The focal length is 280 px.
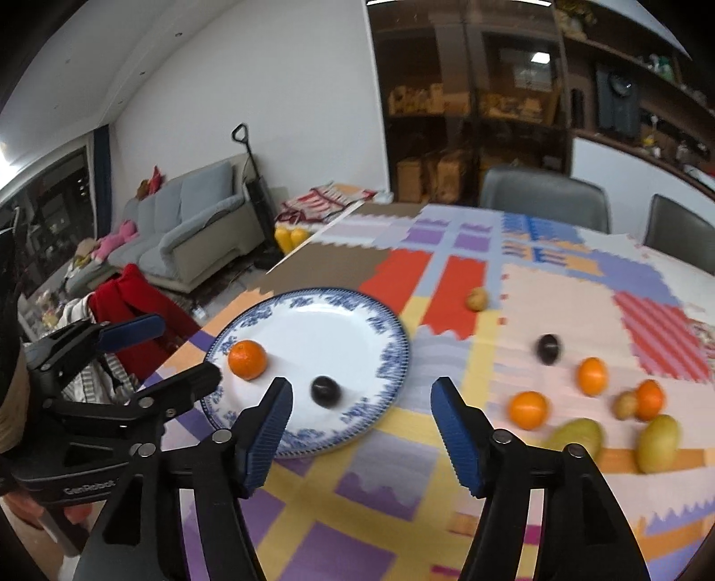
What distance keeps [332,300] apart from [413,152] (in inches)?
47.81

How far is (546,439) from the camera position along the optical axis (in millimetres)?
166

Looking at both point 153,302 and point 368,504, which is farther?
point 153,302

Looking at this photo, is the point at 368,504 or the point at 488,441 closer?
the point at 488,441

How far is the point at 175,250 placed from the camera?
139.6cm

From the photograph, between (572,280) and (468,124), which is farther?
(468,124)

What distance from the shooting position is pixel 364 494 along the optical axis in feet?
0.53

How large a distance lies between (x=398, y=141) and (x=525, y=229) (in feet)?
3.05

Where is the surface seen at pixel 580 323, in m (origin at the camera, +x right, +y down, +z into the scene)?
(0.265, 0.019, 0.257)

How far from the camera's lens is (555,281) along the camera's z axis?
327 mm

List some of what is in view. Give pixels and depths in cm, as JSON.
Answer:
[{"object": "dark plum", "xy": [325, 391], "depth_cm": 21.3}, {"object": "orange", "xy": [247, 359], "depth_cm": 23.9}, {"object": "small brown fruit", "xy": [477, 299], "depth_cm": 29.0}, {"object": "blue-and-white plate", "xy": [321, 322], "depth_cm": 31.1}]

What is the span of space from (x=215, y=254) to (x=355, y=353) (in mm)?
1841

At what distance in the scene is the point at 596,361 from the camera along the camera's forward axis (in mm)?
181

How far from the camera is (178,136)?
186.8cm

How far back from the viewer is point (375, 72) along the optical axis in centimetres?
88.5

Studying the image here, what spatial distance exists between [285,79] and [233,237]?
120.4cm

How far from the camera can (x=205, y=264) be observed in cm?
167.3

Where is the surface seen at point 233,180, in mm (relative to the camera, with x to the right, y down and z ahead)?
(-1019, -1008, 1848)
